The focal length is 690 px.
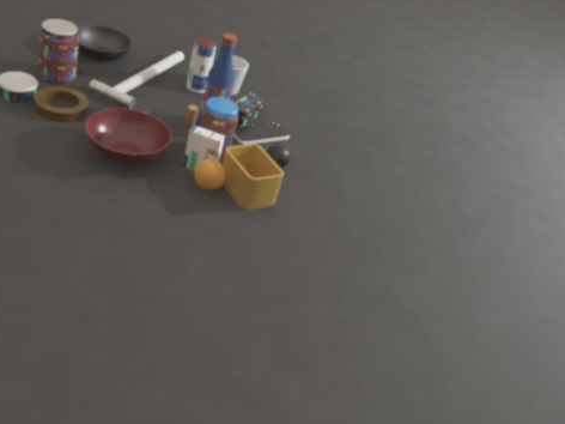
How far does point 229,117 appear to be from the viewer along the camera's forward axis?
1463 mm

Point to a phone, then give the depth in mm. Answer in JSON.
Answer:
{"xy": [260, 133], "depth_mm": 1656}

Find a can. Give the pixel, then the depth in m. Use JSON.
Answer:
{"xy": [200, 64], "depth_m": 1.697}

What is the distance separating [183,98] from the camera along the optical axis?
171.3 centimetres

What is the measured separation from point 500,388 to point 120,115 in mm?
943

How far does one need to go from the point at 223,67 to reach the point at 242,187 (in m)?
0.30

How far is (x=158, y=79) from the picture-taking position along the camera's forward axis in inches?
69.22

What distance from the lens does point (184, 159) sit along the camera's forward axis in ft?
4.82

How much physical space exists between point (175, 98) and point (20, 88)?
14.25 inches

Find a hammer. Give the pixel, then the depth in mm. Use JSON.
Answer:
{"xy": [133, 82], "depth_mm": 1670}

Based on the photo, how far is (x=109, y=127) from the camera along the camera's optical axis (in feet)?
4.88

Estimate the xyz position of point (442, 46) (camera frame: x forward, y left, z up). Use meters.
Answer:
(2.487, -0.580, 0.602)

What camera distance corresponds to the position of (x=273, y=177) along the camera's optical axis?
54.99 inches

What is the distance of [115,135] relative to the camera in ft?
4.89

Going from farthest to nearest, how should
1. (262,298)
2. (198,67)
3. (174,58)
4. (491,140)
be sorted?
1. (491,140)
2. (174,58)
3. (198,67)
4. (262,298)

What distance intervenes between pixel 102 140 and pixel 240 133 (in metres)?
0.33

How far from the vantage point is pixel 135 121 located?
151.0cm

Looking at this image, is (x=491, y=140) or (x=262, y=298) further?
(x=491, y=140)

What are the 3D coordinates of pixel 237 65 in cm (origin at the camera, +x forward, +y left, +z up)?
(180.0, 11.7, 38.3)
